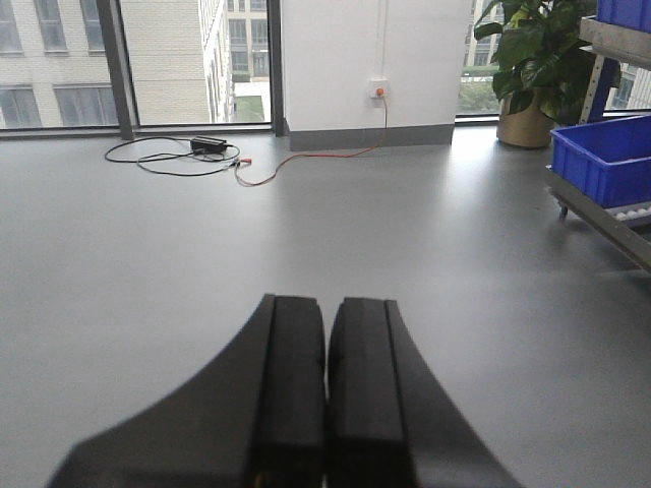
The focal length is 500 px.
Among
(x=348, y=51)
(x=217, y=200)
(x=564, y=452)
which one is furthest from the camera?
(x=348, y=51)

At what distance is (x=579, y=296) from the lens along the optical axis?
1624 millimetres

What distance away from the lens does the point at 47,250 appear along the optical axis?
1846 millimetres

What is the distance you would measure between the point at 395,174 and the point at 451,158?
38.0 cm

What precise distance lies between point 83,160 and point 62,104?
45.9 centimetres

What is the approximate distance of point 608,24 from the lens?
1.57 m

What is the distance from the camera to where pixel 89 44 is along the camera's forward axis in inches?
105.66

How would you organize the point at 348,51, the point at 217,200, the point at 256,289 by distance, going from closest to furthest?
1. the point at 256,289
2. the point at 217,200
3. the point at 348,51

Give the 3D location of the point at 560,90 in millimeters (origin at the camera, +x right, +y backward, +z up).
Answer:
(1211, -2492, 645)

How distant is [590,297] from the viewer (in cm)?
161.8

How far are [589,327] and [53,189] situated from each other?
2.19 meters

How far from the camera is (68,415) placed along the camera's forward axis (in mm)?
1212

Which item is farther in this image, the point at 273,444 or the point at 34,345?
the point at 34,345

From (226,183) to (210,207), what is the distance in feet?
0.82

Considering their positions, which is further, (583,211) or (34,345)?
(583,211)

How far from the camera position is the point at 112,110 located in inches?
111.89

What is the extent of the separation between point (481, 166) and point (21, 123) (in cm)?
250.6

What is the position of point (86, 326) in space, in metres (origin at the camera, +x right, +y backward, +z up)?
(-0.669, -1.485, -0.309)

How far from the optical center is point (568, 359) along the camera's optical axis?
138.0 centimetres

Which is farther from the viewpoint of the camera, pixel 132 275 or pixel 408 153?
pixel 408 153

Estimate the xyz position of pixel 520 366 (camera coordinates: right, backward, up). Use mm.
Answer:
(551, -1356, -388)

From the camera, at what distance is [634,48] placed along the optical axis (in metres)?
1.48

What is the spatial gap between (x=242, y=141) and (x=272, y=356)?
277.3 cm
